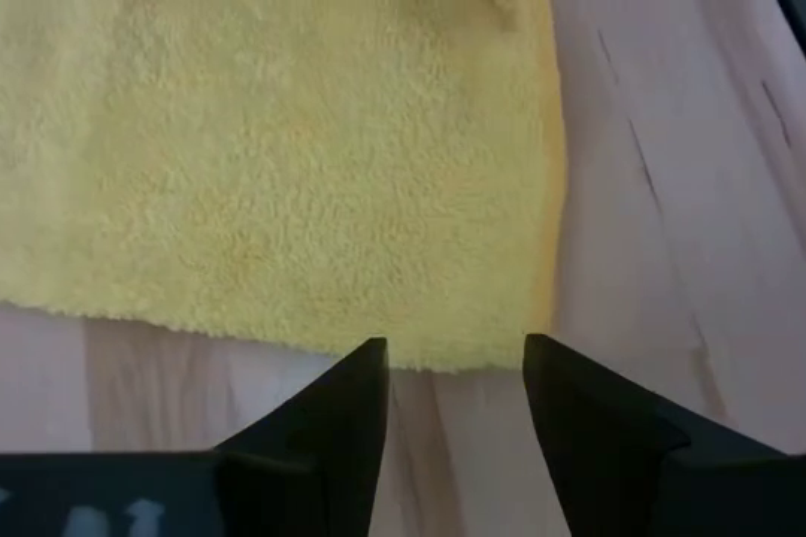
- forward gap from the fingertips along the gripper's pointing direction to the yellow towel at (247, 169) (mm): 50
- finger alignment to the yellow towel (mm): left: 59; up: 35
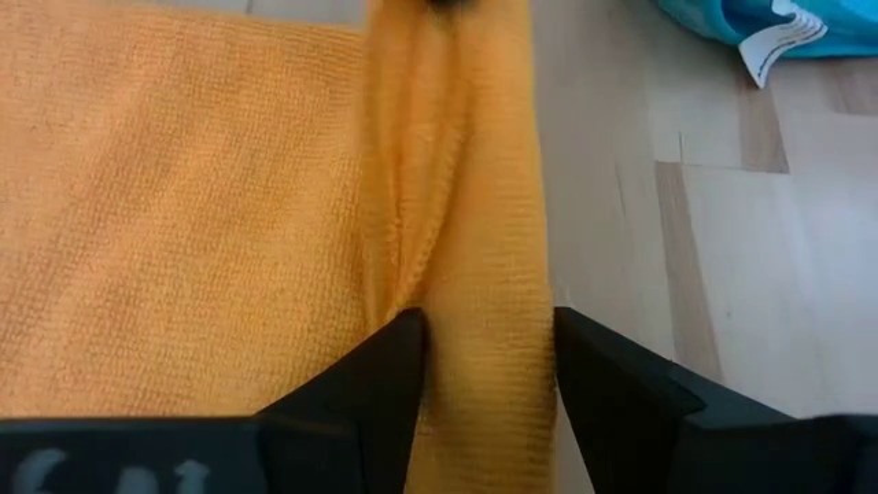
- forward gap from the fingertips along the gripper's pointing direction to the yellow towel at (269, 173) (mm): 23
- finger alignment to the yellow towel (mm): left: 57; up: 34
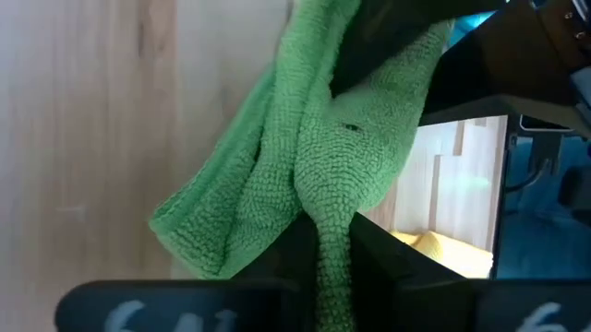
- forward gap from the fingertips along the gripper's pointing direction to the yellow towel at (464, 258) (mm): 100
- finger alignment to the green cloth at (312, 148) (mm): left: 5; up: 27
